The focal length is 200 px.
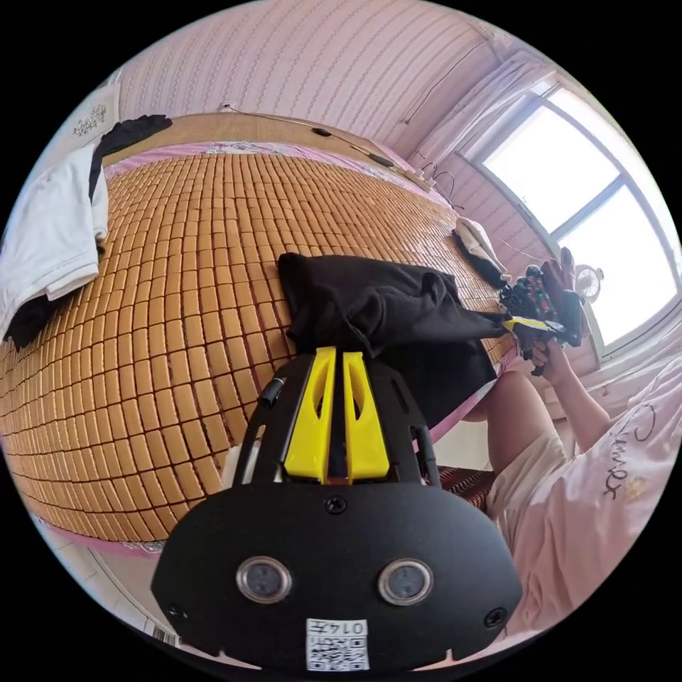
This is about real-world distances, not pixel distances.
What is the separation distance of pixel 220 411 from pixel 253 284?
0.592 feet

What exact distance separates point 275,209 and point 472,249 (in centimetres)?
74.8

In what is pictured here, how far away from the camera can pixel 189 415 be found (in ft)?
0.573

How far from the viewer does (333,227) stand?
0.401m

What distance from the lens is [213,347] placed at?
0.213 m

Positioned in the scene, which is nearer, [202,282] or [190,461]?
[190,461]

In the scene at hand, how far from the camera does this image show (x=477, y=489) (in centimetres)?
32.9

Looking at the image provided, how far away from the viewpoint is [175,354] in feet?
0.615

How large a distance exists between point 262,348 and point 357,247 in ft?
1.006

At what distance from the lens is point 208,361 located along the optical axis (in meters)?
0.206

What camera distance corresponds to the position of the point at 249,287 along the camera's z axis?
26.3 cm

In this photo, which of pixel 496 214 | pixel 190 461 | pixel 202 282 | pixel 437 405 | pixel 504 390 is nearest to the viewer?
pixel 190 461

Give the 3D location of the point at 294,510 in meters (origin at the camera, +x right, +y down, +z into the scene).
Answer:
(-0.014, 0.045, 0.043)

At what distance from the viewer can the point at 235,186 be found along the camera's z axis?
33.1 centimetres

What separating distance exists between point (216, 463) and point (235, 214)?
0.411m

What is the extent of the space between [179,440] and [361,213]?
615 millimetres

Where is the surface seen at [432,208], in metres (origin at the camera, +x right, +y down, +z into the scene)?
(0.456, -0.715, 0.816)

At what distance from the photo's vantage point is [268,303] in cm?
26.6

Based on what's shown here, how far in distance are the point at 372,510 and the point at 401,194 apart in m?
1.007

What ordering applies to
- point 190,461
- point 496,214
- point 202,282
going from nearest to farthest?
point 190,461 → point 202,282 → point 496,214

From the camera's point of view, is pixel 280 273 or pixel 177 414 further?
pixel 280 273

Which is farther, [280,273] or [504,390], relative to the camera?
[504,390]

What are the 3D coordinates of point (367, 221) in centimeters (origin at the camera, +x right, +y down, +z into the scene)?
(6.3, -34.1, 47.2)
